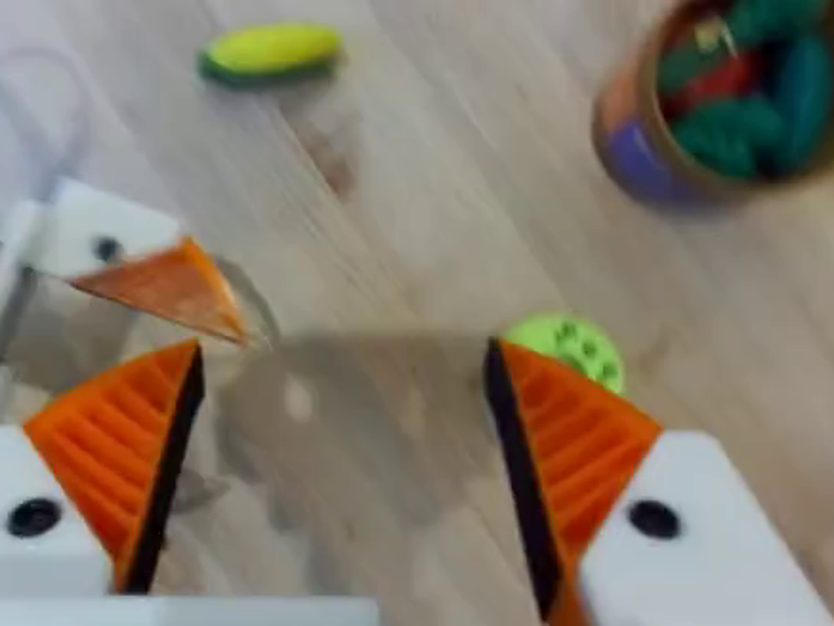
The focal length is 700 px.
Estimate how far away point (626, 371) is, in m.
0.479
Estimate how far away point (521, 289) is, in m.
0.476
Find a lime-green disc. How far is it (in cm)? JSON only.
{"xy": [563, 336], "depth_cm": 45.8}
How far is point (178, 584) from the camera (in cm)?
46.1
